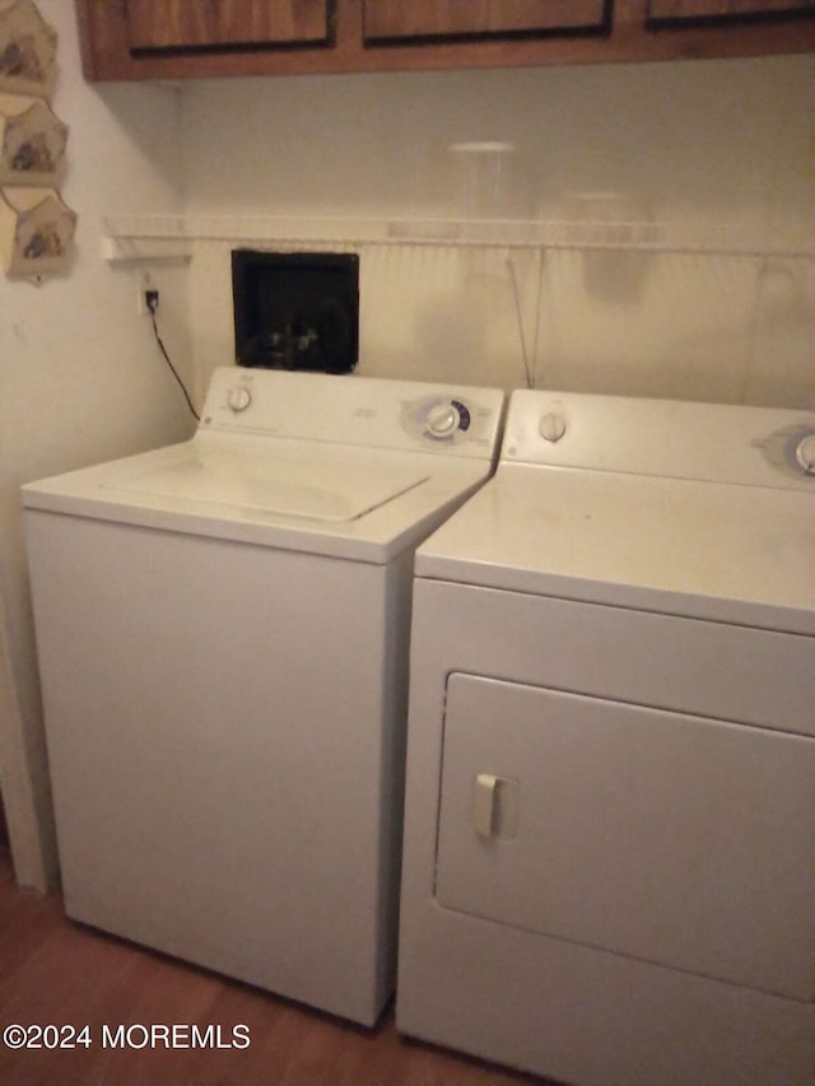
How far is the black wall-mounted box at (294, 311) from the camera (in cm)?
196.4
